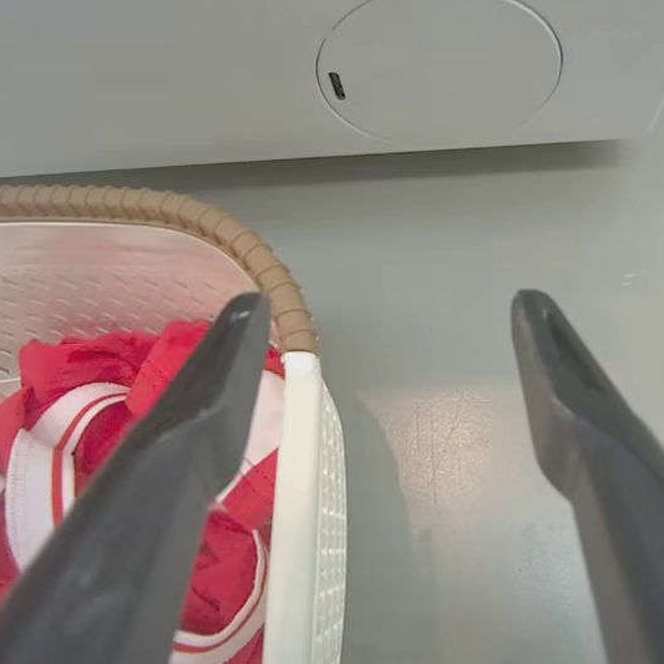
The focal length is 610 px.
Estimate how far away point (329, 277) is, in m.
0.36
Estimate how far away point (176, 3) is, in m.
0.24
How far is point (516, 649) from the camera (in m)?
0.28
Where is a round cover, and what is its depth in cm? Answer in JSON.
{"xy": [440, 61], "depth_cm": 27.2}
